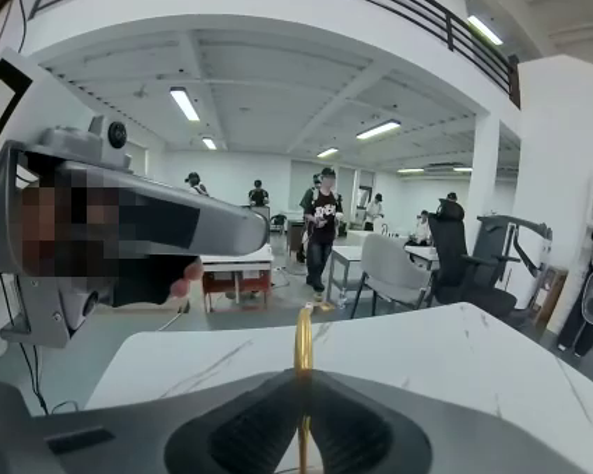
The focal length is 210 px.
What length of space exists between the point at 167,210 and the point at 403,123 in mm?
4262

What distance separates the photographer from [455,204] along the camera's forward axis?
4.700 feet

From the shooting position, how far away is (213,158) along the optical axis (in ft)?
17.815

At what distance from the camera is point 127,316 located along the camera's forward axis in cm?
161.8

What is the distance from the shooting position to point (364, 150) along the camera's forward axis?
5.113m

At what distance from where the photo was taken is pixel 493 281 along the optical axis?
50.27 inches

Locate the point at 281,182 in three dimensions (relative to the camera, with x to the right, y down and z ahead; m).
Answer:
(-0.385, -1.424, 5.526)

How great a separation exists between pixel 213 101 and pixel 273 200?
2852mm

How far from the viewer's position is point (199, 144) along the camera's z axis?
16.858 ft

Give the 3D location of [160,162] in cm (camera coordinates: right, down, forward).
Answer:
(-377.3, -214.6, 534.8)

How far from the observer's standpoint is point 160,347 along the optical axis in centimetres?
24.6

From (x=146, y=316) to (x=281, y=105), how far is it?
11.536ft

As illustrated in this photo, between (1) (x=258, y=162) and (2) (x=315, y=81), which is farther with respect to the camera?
(1) (x=258, y=162)

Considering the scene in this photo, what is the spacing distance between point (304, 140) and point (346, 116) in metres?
1.507

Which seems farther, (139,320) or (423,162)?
(423,162)

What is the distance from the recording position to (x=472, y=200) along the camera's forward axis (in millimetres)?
2095

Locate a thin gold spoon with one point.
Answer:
(301, 336)

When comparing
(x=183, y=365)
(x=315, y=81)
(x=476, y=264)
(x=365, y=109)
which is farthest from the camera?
(x=365, y=109)
